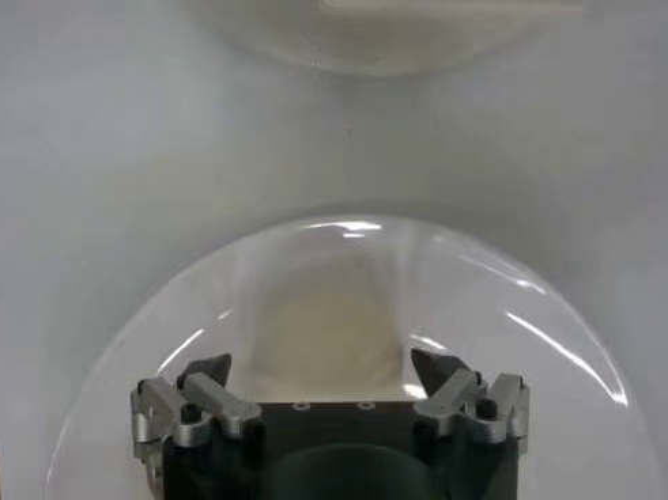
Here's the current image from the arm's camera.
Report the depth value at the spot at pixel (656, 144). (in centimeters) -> I'd say 28.0 centimeters.
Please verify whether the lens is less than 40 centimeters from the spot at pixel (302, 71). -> Yep
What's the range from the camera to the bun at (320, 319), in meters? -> It's 0.239 meters away.
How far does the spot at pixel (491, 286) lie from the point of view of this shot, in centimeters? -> 24.3 centimeters.
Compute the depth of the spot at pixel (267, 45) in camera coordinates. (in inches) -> It's roughly 10.2 inches from the lens.
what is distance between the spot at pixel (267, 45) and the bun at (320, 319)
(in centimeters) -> Roughly 16.0 centimeters in a straight line.
